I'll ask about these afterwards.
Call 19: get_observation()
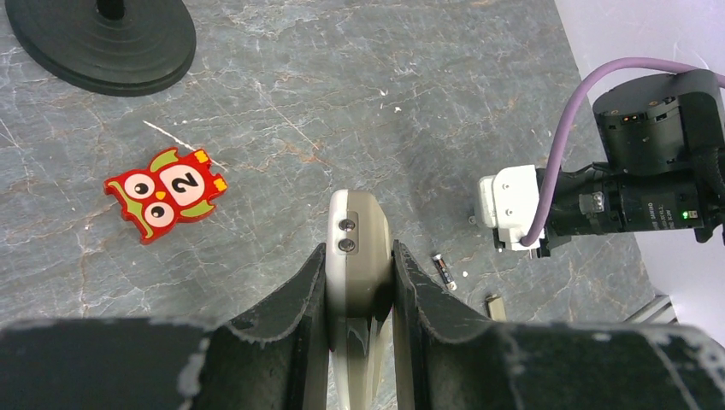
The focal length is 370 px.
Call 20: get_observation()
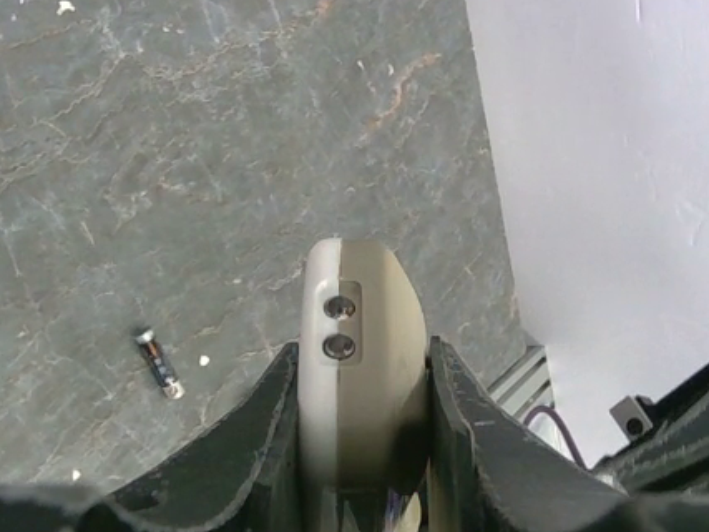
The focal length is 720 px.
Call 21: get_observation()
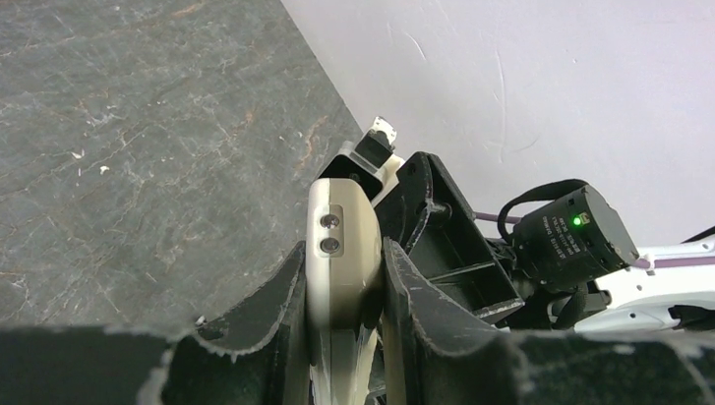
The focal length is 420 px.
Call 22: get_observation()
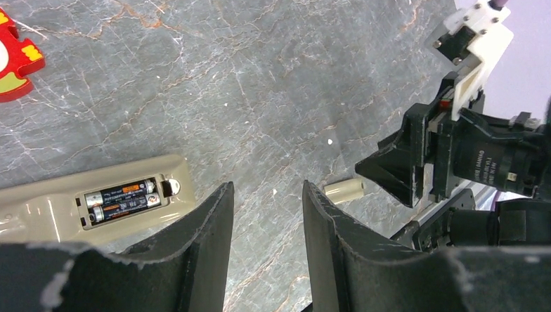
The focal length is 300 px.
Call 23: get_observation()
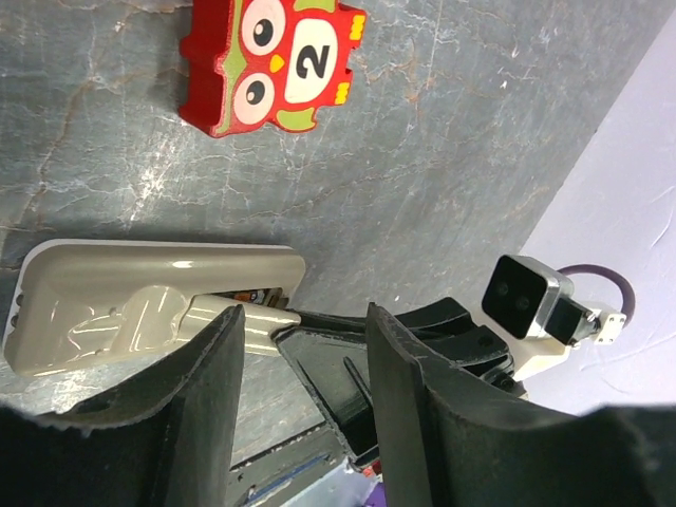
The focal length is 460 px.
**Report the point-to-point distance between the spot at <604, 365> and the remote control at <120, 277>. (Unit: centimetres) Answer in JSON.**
{"value_cm": 84.8}

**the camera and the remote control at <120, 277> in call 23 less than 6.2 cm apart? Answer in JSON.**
{"value": false}

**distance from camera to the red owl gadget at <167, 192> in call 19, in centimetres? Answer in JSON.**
{"value_cm": 25.7}

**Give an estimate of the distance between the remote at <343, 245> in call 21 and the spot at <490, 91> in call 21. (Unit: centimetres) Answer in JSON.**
{"value_cm": 70.3}

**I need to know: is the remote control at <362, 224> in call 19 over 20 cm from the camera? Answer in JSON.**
{"value": false}

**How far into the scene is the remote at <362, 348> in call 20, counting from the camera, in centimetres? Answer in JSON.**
{"value_cm": 11.6}

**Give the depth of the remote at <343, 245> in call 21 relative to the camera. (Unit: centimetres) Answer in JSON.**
{"value_cm": 11.4}

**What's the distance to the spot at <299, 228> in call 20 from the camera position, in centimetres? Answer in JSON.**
{"value_cm": 50.6}

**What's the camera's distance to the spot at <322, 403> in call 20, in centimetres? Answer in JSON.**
{"value_cm": 11.2}

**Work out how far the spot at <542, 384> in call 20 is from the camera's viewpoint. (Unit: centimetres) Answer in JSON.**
{"value_cm": 84.3}

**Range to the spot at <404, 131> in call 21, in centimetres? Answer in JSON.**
{"value_cm": 82.6}

